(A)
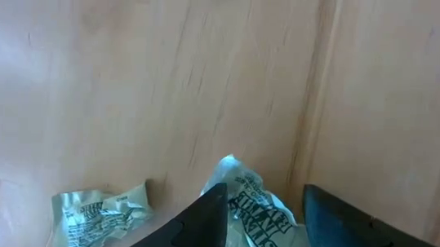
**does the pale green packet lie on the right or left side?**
left

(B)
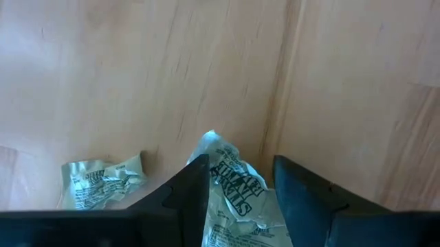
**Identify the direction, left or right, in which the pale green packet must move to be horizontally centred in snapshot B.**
right

